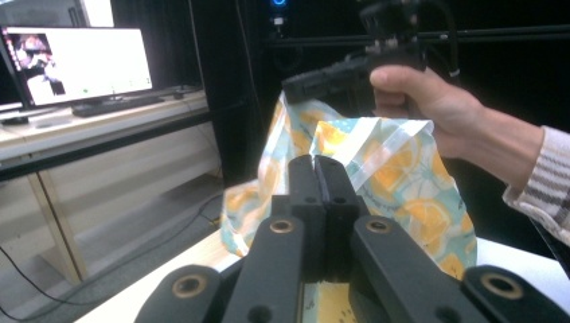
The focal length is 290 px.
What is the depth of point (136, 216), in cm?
185.0
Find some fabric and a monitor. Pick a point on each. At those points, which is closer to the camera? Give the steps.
Fabric: at (543, 199), depth ≈ 26.2 cm
Monitor: at (71, 65), depth ≈ 147.2 cm
Comparison: 26.2 < 147.2
Answer: fabric
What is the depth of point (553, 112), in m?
0.96
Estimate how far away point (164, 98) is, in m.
1.72
